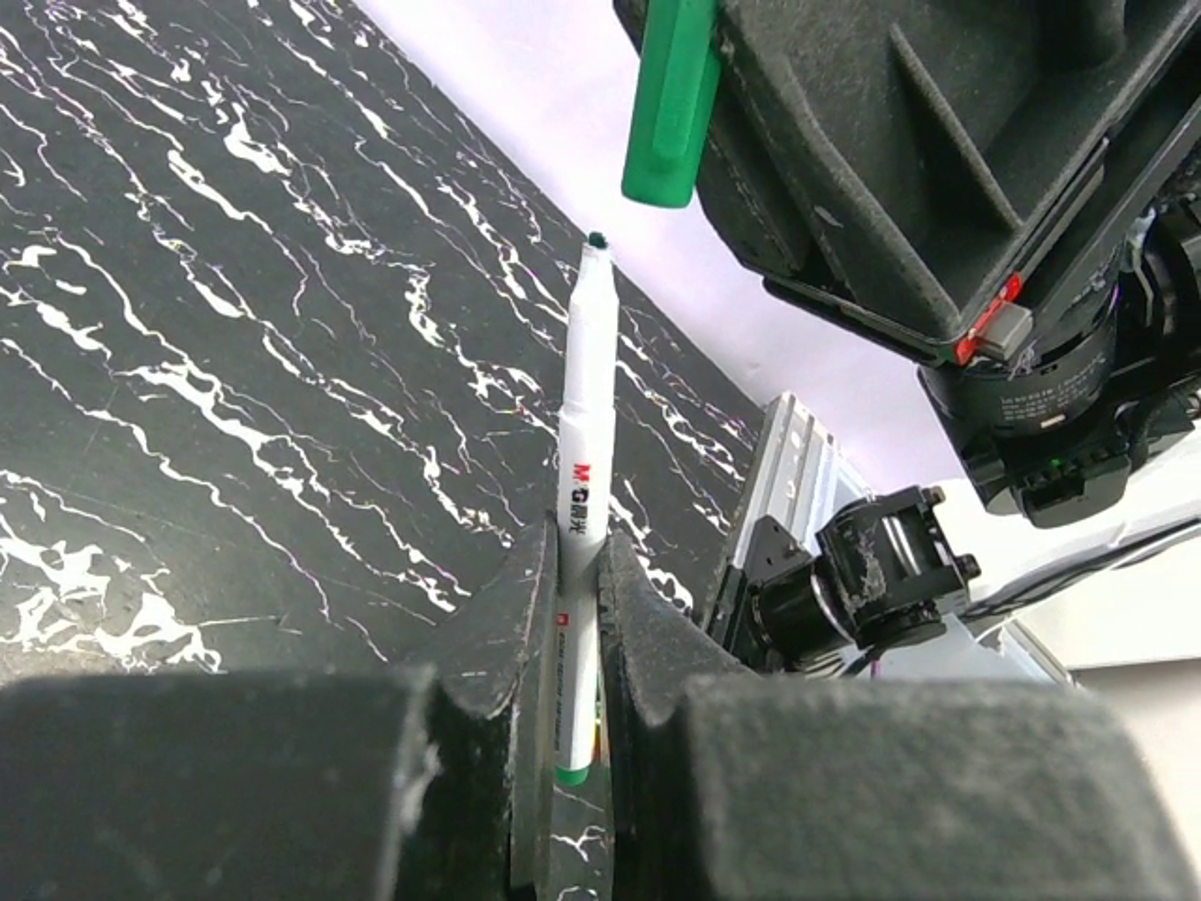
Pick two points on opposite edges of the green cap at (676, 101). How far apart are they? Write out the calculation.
Real size ≈ 1.1 cm
Edges: (636, 96), (712, 107)
Size in the image = √((712 − 636)² + (107 − 96)²) = 77 px
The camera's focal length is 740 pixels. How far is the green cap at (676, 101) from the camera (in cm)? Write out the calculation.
Depth = focal length × real size ÷ size in the image = 740 × 1.1 ÷ 77 = 10.6 cm
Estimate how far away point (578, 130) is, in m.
0.659
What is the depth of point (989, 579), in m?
0.416
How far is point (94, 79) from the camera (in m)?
0.401
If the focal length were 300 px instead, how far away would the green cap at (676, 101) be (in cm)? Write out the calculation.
Depth = focal length × real size ÷ size in the image = 300 × 1.1 ÷ 77 = 4.3 cm
